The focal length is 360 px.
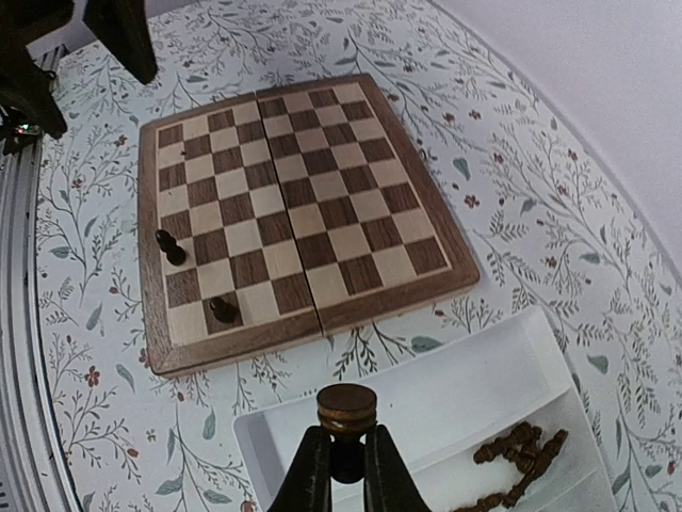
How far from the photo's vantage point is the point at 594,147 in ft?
1.407

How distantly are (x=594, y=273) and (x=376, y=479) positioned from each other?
380 mm

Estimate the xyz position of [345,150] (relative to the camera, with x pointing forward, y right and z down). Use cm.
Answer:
(35.2, 0.3, -10.2)

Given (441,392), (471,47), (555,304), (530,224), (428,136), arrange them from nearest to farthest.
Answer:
1. (441,392)
2. (555,304)
3. (530,224)
4. (428,136)
5. (471,47)

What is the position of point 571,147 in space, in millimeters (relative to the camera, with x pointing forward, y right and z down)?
(414, 312, -144)

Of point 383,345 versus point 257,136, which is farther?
point 257,136

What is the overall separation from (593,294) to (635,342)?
7.9 centimetres

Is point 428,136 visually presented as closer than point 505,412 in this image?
No

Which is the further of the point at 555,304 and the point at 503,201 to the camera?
the point at 503,201

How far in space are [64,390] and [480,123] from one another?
55.0 cm

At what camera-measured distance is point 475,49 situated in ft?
1.639

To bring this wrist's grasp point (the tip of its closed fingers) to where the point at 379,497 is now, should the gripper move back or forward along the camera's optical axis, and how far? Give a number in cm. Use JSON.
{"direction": "back", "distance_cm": 3.4}

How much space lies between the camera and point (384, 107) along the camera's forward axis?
1.263 feet

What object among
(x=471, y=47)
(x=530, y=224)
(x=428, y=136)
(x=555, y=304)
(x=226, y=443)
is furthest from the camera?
(x=471, y=47)

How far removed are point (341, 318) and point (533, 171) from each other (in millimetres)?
295

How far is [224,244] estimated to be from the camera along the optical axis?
0.301 m

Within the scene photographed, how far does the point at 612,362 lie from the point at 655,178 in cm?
26.4

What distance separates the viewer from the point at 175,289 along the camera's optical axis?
0.282m

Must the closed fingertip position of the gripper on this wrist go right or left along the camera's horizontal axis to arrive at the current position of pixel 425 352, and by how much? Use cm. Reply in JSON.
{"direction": "right", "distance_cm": 6.2}

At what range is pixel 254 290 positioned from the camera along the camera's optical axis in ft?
0.934

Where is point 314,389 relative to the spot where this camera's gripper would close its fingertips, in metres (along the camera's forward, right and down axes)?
(0.184, -0.023, 0.057)

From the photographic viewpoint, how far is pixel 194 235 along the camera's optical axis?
0.999 ft

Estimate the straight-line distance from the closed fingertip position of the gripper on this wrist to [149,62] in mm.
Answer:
182

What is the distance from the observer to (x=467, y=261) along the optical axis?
30.5 cm

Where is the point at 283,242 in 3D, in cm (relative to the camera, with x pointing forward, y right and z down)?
(30.4, -4.9, -0.9)

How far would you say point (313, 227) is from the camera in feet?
1.022

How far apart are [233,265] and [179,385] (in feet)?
0.373
